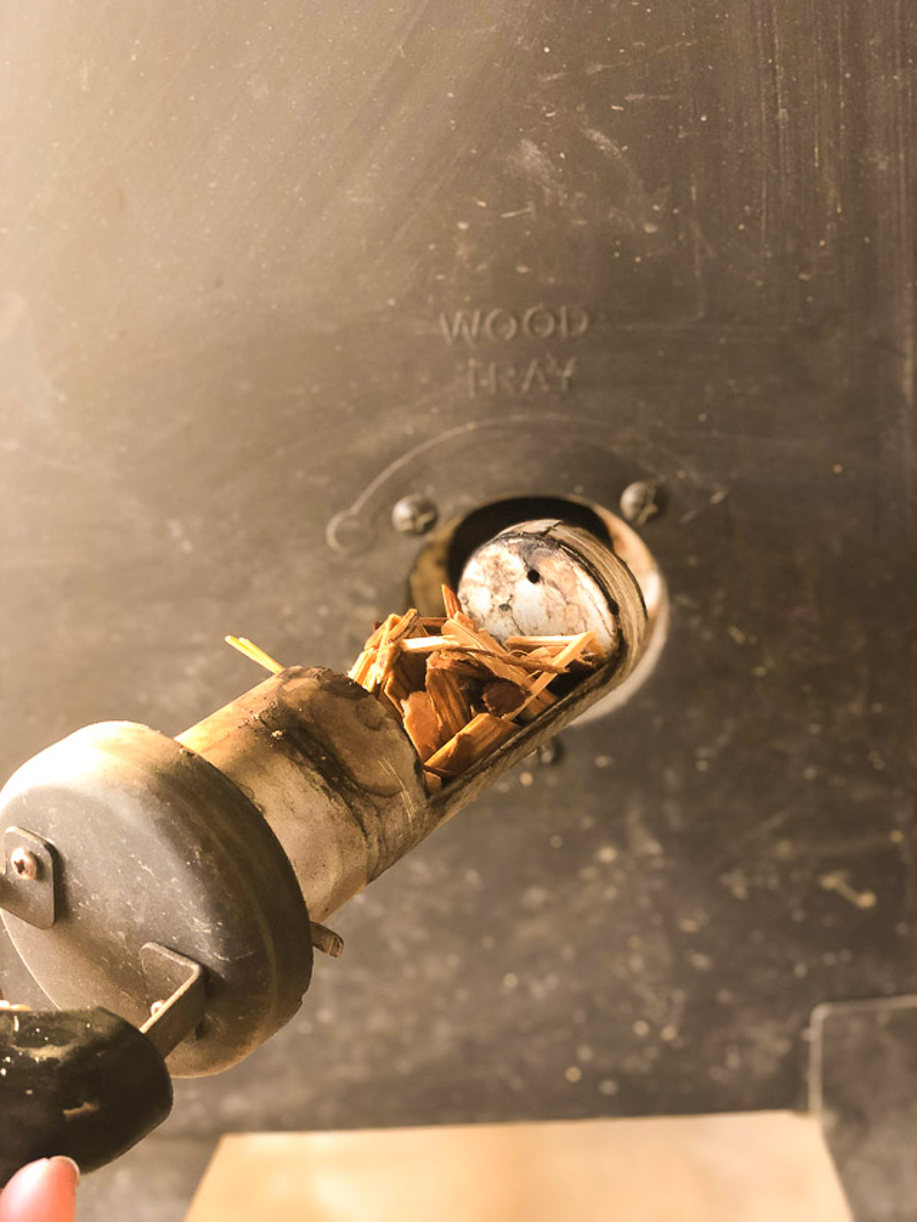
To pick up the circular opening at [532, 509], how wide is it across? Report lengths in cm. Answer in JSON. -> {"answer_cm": 6.7}
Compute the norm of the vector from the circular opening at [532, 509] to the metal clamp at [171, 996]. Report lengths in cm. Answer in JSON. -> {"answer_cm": 22.3}
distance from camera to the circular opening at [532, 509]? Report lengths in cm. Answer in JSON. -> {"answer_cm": 54.6}
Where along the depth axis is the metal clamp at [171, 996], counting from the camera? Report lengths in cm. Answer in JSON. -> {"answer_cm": 36.8}
